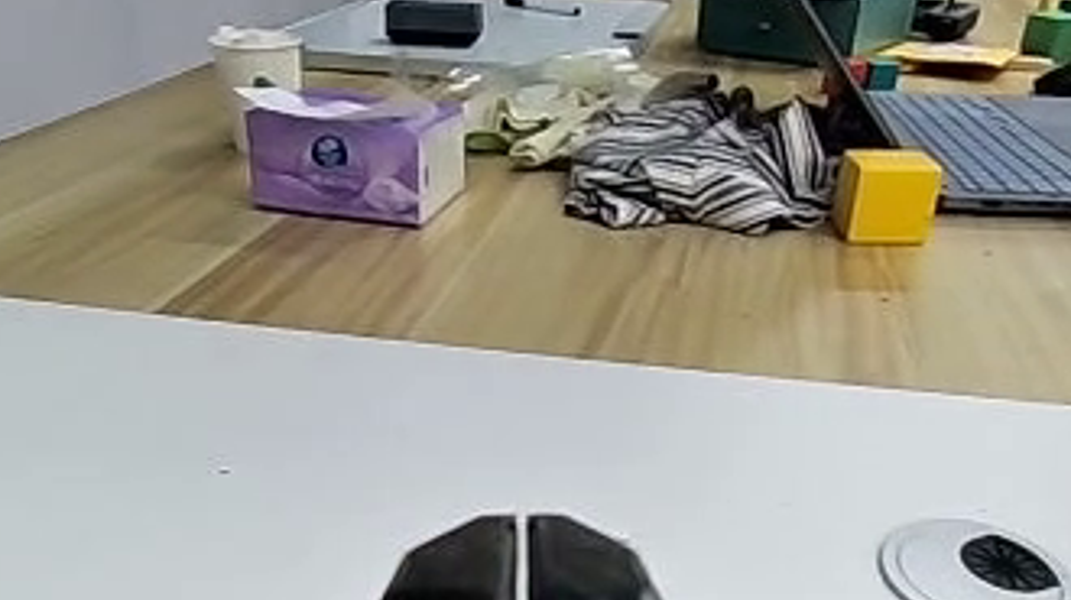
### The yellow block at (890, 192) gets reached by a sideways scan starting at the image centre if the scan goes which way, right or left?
right

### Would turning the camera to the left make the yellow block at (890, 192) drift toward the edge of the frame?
yes

